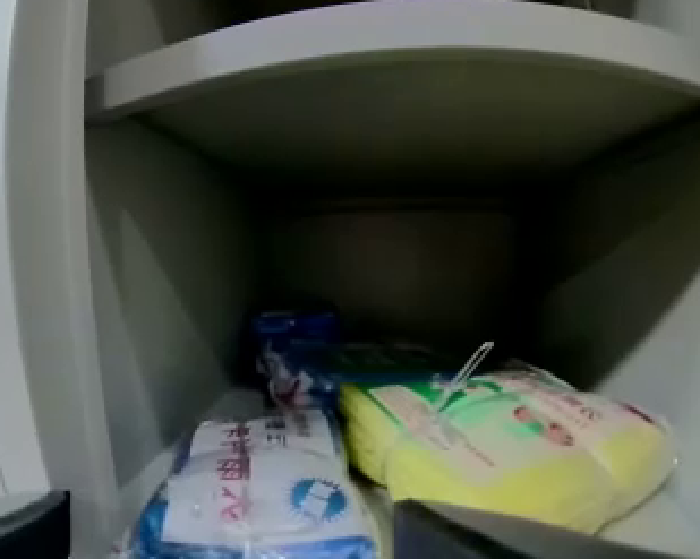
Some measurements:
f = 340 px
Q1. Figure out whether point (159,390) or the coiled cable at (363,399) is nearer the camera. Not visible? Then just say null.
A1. null

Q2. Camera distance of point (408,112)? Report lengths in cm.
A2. 18.9 centimetres

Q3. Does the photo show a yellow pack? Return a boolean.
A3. true

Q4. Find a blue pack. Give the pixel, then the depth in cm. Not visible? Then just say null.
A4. (257,510), 10.7 centimetres

